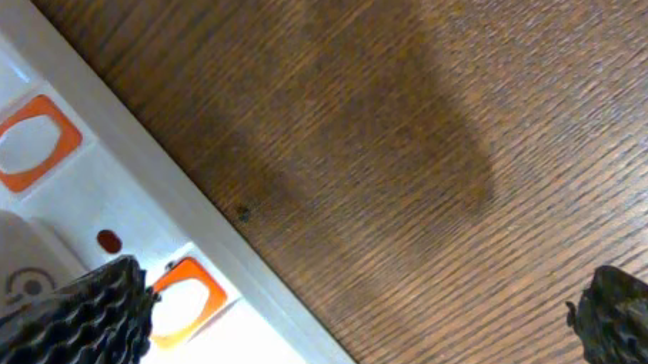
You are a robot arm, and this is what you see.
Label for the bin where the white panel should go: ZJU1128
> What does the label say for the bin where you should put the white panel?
ZJU1128
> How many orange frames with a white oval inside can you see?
Two
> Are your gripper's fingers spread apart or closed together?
They are spread apart.
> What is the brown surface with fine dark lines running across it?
A wood-grain surface
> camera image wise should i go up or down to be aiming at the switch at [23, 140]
Up.
